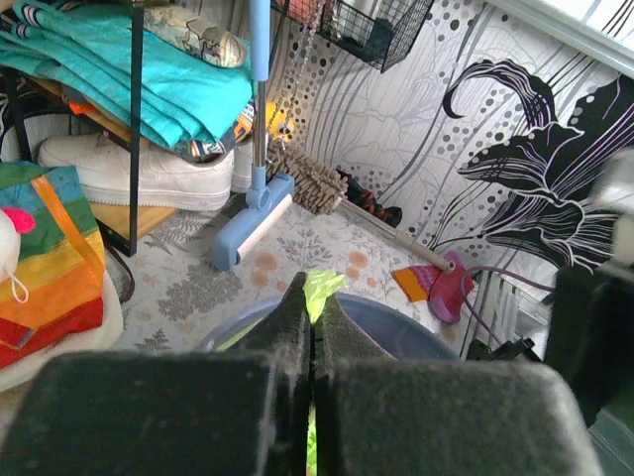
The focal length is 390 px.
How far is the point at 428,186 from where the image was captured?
0.830m

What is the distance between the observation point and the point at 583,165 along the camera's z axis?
0.666m

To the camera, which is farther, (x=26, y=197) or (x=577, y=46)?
(x=577, y=46)

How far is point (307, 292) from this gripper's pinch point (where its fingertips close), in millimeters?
25

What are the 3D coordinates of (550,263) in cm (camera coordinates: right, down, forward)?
(48.1, 3.9, 78.8)

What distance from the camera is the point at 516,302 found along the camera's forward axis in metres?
0.821

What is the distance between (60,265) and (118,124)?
195 mm

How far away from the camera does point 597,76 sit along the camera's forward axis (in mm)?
593

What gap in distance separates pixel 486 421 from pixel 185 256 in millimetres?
628

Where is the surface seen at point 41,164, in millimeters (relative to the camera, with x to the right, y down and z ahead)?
(-406, -118, 560)

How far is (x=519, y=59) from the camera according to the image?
631 millimetres

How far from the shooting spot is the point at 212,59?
1.637 ft

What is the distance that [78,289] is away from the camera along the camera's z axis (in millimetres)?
465

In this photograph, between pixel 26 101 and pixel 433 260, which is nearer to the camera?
pixel 26 101

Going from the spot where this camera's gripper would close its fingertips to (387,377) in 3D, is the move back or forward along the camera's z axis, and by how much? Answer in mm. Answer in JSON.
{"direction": "back", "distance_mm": 116}

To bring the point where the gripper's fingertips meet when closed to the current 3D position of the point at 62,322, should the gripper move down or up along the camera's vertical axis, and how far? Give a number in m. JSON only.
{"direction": "down", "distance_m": 0.074}

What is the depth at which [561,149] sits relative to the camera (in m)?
0.670

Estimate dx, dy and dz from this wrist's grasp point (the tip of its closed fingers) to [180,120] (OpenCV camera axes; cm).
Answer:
(-15.5, -15.8, 29.3)

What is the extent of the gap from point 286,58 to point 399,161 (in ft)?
1.086

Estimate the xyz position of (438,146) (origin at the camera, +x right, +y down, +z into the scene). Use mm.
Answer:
(244, -197, 774)

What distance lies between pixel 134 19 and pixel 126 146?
147 millimetres

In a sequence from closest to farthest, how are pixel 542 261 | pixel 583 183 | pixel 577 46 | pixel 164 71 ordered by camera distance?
pixel 164 71 < pixel 577 46 < pixel 583 183 < pixel 542 261

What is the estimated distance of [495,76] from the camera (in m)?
0.660

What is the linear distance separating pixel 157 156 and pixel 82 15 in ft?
0.622

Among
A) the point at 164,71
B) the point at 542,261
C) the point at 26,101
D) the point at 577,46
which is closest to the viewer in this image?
the point at 164,71

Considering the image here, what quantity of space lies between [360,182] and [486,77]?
34.2cm

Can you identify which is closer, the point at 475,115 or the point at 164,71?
the point at 164,71
